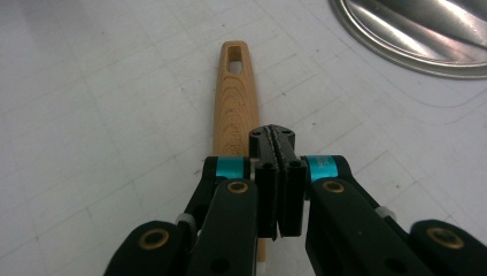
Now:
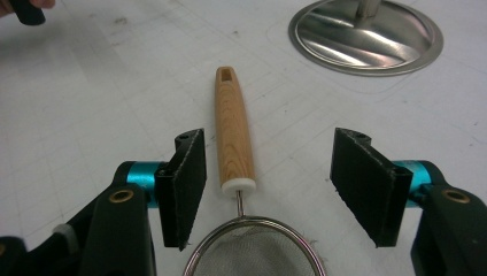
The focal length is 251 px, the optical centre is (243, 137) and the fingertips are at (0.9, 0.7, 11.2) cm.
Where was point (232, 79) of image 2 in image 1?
[243, 65]
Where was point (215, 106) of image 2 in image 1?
[214, 107]
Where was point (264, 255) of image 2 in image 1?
out of view
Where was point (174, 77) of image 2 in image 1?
[155, 47]
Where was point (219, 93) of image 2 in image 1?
[223, 92]
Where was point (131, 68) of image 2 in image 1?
[95, 24]
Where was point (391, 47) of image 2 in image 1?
[479, 31]
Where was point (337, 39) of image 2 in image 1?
[400, 10]
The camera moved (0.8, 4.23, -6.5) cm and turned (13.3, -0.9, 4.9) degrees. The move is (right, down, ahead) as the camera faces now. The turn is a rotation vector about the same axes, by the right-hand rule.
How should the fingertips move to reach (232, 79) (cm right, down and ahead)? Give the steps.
Match in image 1: (243, 65)
Lens distortion: small
With the camera's turn undone = (243, 65) rotated by (-13.3, 0.9, -4.9) degrees = (243, 125)
Disparity in y = 125 - 79 = 46 px
Pixels from centre = 125 - 137 = -12 px
Depth = (focal length * move down - pixels from centre * move ahead) / disparity = (251 * 4.23 - (-12) * (-6.5)) / 46 = (1061.73 - 78) / 46 = 983.73 / 46 = 21.4 cm
Right of the camera = (x - centre x) * depth / focal length = (232 - 243) * 21.4 / 251 = -0.9 cm
Down from the camera = (y - centre y) * depth / focal length = (79 - 137) * 21.4 / 251 = -4.9 cm
Offset = (right, down, depth) - fingertips = (-0.9, -4.9, 21.4) - (0.9, 0.7, 11.2) = (-1.8, -5.6, 10.2) cm
Between the fingers? no
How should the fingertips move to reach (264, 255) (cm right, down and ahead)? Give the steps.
Match in image 1: out of view, so can't triangulate
Estimated depth: about 13.6 cm
Right of the camera = (x - centre x) * depth / focal length = (264 - 243) * 13.6 / 251 = 1.1 cm
Down from the camera = (y - centre y) * depth / focal length = (255 - 137) * 13.6 / 251 = 6.4 cm
Offset = (right, down, depth) - fingertips = (1.1, 6.4, 13.6) - (0.9, 0.7, 11.2) = (0.2, 5.7, 2.4) cm
Between the fingers? no
